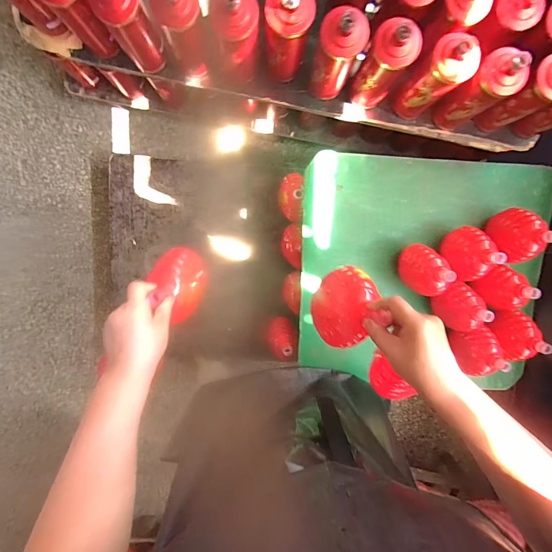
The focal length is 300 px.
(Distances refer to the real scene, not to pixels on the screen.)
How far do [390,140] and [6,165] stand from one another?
4.182ft

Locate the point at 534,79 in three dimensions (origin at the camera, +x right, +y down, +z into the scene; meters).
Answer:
(0.486, -0.370, 0.567)

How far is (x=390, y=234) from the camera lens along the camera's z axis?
0.822m

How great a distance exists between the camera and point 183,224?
0.970 m

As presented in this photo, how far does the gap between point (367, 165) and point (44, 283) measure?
115.6 cm

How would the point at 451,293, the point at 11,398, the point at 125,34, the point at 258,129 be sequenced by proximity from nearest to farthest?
the point at 125,34
the point at 451,293
the point at 258,129
the point at 11,398

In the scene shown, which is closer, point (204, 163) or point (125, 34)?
point (125, 34)

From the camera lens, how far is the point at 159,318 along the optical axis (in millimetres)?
424

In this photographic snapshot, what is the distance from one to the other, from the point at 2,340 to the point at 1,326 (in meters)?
0.055

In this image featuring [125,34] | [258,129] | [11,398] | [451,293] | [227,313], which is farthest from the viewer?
[11,398]

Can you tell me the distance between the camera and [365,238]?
81.8cm

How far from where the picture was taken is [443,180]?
809 millimetres

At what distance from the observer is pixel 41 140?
3.336ft

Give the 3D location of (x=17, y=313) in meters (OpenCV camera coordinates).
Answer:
(-0.943, 0.138, 1.102)

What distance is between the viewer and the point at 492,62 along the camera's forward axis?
1.758 ft

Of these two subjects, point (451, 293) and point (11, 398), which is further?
point (11, 398)

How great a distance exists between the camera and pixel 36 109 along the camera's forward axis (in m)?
1.009

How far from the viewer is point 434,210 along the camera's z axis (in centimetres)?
83.2

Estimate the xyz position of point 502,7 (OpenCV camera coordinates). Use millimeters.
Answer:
(406, -480, 540)

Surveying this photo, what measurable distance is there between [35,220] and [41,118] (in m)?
0.343

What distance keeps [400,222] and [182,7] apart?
662mm

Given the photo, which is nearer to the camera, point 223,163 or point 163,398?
point 223,163

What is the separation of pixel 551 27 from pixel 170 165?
918 mm
